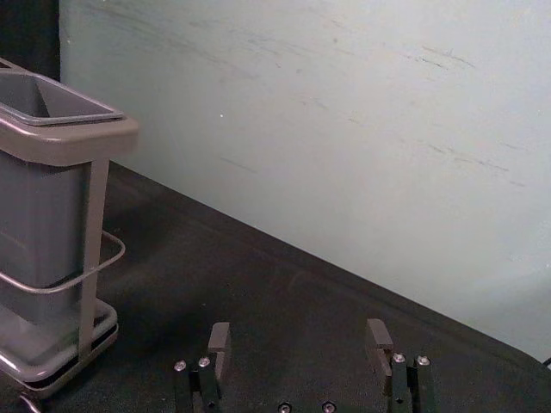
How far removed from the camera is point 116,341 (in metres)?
0.24

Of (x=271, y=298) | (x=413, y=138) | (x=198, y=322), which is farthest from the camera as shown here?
(x=413, y=138)

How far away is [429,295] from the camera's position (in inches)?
28.53

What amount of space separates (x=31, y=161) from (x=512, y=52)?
66.6cm

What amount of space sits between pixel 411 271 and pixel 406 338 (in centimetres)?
41.1

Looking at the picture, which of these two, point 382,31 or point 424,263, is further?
point 424,263

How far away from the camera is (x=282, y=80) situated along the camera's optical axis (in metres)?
0.66

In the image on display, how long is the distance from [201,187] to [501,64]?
0.63 metres

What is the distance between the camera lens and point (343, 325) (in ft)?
1.07

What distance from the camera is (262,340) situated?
0.28 m

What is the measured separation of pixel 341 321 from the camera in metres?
0.33

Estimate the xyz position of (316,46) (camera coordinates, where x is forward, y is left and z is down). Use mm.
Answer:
(620, -76, -297)

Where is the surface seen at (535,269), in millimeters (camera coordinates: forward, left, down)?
(640, -496, 119)

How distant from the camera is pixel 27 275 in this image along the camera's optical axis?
0.17 metres

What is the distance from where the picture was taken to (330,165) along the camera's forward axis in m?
0.69

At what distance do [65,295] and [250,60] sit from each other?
589 millimetres

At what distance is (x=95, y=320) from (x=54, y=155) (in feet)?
0.47

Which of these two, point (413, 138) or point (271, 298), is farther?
point (413, 138)

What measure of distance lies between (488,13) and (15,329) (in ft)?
2.31

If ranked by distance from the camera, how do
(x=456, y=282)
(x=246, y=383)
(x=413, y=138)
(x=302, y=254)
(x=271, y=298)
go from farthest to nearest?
(x=456, y=282) → (x=413, y=138) → (x=302, y=254) → (x=271, y=298) → (x=246, y=383)

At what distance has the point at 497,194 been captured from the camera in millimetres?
615

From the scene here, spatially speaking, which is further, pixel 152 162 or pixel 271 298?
pixel 152 162

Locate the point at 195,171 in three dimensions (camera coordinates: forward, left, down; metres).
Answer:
(0.792, 0.187, -0.084)
